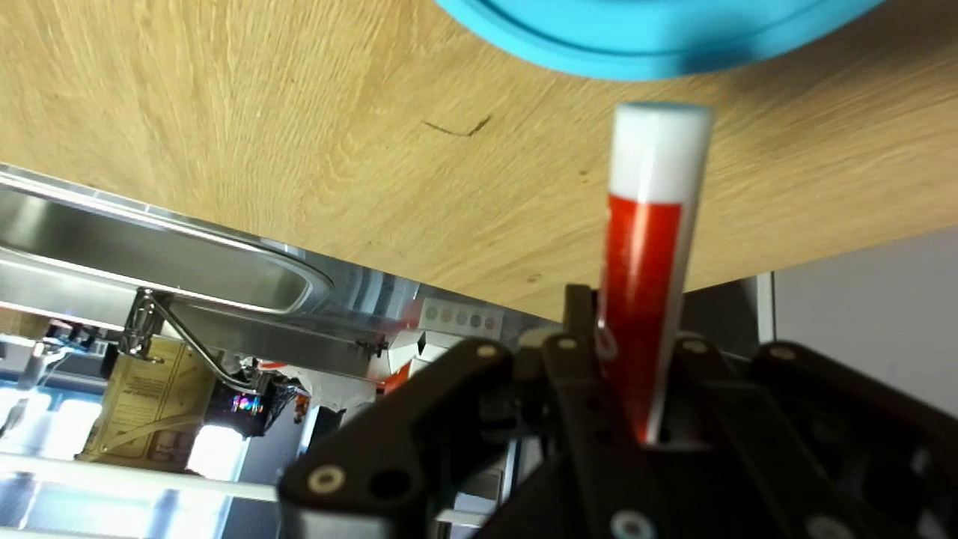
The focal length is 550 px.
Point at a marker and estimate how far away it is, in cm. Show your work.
Position in the image: (644, 277)
Opposite edges: (604, 266), (685, 276)
Size in the image = sqrt((685 - 604)**2 + (276 - 266)**2) = 82 px
Real size ~ 1.7 cm
Depth = focal length * real size / size in the image = 550 * 1.7 / 82 = 11.4 cm
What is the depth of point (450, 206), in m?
0.381
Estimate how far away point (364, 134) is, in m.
0.311
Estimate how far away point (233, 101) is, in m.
0.300
